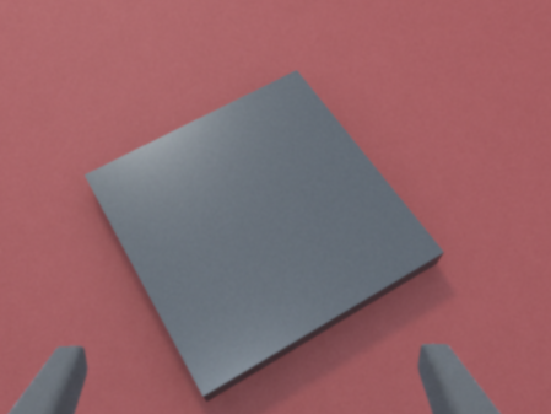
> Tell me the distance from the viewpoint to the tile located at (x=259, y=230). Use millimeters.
190 mm.
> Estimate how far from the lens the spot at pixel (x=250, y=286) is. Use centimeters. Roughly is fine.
18 cm.
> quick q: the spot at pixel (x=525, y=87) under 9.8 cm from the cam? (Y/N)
N.
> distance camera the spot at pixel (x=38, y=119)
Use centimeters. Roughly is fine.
22 cm.
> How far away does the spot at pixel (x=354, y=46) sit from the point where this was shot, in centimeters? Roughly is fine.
24 cm.
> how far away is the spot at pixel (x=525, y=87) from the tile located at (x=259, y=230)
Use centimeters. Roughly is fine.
12 cm.
